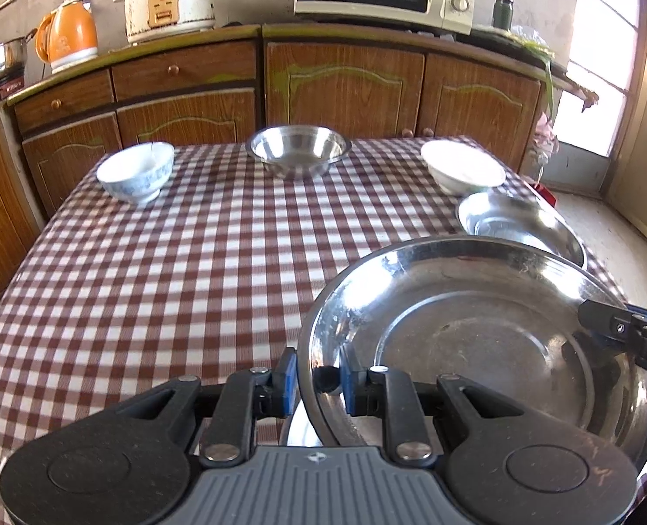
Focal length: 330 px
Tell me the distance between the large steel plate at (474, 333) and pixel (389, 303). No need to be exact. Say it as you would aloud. Six centimetres.
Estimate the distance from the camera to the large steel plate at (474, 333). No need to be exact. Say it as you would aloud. Eighteen centimetres.
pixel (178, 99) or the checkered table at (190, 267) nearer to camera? The checkered table at (190, 267).
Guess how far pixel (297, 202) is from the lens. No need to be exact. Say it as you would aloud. Forty-five centimetres.
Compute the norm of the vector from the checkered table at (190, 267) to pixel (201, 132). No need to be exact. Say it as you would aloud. Fifty-two centimetres.
